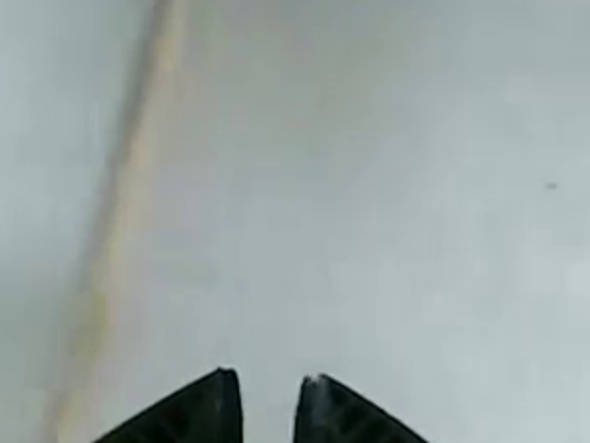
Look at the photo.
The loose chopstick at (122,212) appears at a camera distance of 6.9 inches.
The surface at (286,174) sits 6.8 inches from the camera.
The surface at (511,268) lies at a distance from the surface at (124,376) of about 3.0 inches.
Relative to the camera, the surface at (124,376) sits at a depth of 6.8 inches.
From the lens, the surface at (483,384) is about 6.6 inches away.
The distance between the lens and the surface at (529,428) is 6.6 inches.
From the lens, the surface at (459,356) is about 6.6 inches away.
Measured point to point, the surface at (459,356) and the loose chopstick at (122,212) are 2.8 inches apart.
